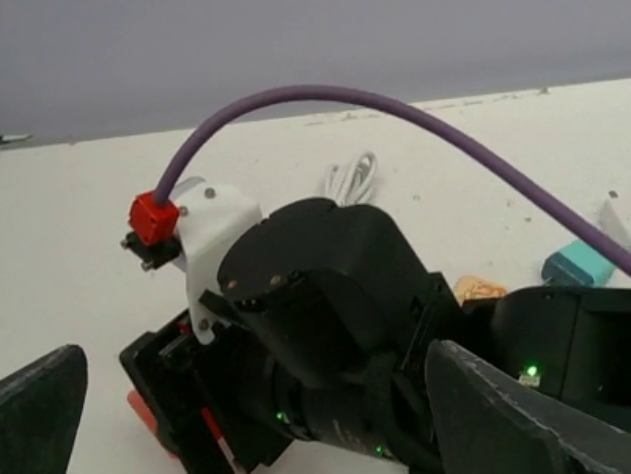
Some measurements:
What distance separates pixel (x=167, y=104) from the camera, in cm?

73.8 cm

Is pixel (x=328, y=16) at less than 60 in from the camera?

yes

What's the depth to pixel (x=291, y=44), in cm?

69.7 cm

